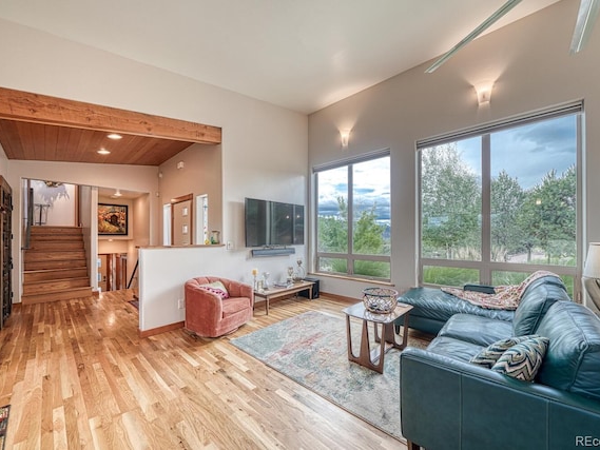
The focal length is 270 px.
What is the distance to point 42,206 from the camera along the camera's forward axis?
7.80 m

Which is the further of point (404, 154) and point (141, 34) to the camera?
point (404, 154)

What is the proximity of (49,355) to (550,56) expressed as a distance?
6.64 m

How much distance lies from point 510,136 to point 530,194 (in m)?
0.81

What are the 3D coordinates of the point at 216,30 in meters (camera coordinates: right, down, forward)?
(-0.97, -2.29, 3.22)

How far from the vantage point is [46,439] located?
72.2 inches

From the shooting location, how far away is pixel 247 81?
4395 mm

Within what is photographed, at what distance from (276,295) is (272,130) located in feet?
10.1

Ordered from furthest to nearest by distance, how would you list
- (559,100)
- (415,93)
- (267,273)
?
(267,273)
(415,93)
(559,100)

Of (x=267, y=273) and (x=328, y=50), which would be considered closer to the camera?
(x=328, y=50)

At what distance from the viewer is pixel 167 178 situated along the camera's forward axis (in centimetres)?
639

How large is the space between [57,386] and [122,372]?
48cm

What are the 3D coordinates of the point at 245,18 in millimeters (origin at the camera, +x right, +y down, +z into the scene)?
(-607, -2300, 3043)

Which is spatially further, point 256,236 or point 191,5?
point 256,236

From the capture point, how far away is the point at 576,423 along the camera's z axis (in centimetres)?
112

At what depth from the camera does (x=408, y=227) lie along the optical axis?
4333mm

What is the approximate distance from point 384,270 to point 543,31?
376 centimetres

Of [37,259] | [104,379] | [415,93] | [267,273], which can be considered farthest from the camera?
[37,259]

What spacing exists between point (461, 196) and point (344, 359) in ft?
9.47

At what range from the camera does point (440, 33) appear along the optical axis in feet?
11.1

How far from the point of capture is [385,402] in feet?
7.03

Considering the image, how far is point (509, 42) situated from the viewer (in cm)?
339

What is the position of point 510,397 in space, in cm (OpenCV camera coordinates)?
(99, 81, 126)
